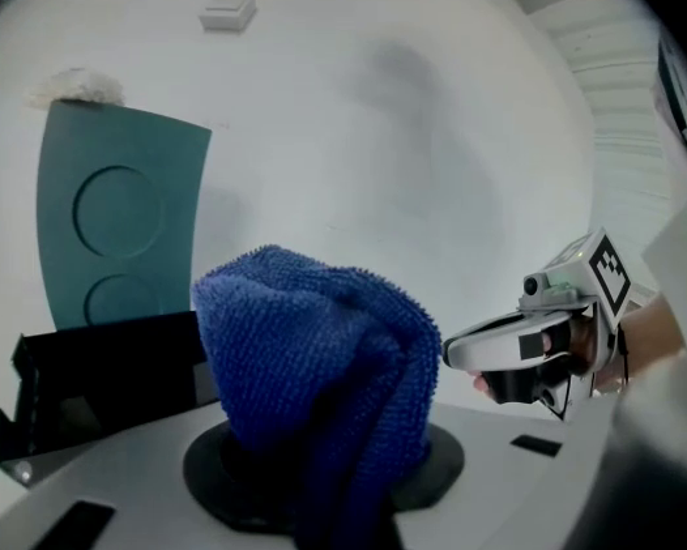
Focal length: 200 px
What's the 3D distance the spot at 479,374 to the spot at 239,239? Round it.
Approximately 40cm.
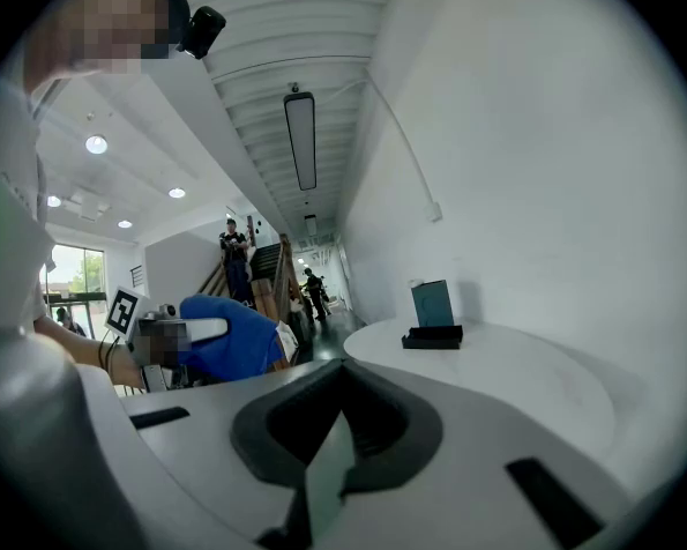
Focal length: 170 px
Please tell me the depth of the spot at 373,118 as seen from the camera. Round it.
Approximately 107cm.
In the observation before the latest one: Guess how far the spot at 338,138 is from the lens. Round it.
Approximately 34cm.
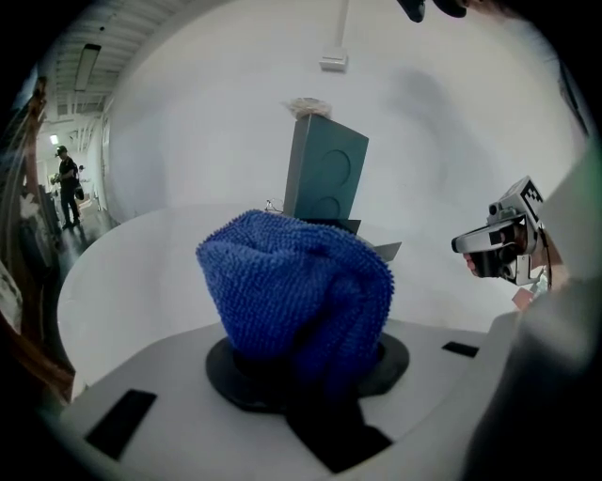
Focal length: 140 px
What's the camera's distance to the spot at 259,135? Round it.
Approximately 46cm.
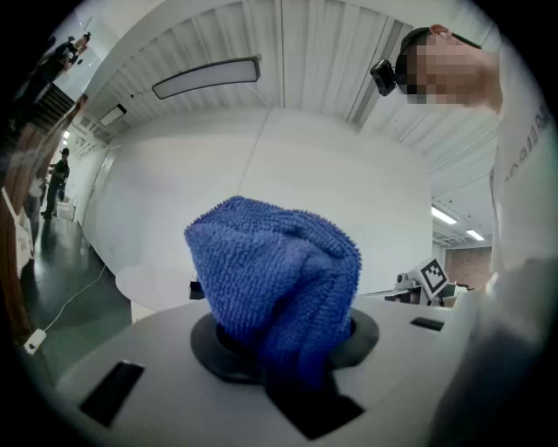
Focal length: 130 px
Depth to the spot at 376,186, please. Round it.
Approximately 96cm.
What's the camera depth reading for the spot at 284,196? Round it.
Approximately 99cm.
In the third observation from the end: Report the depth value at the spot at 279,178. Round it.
Approximately 207cm.
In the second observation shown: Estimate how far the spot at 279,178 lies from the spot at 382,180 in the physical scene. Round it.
Approximately 148cm.
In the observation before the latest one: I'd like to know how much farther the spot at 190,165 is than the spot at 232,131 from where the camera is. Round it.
Approximately 10cm.
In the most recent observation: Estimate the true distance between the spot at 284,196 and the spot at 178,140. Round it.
Approximately 149cm.
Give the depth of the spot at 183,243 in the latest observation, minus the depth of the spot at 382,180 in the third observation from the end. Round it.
-32cm.
